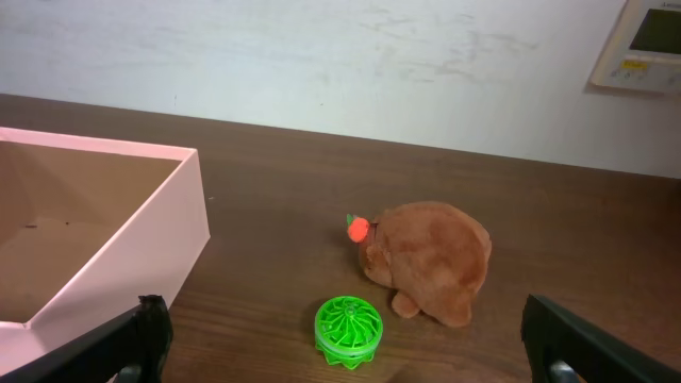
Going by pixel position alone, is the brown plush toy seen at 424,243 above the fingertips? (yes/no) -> Yes.
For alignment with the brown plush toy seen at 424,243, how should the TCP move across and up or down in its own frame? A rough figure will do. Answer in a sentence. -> The alignment correction needed for the brown plush toy seen at 424,243 in the tool frame is 0.07 m right and 0.08 m down.
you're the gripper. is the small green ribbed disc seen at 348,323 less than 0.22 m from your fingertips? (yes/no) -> yes
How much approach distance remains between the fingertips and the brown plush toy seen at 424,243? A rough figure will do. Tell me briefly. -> Approx. 0.16 m.
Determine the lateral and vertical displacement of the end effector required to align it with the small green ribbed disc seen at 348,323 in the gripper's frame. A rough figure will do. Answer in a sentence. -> The alignment correction needed for the small green ribbed disc seen at 348,323 in the end effector's frame is 0.01 m right and 0.13 m down.
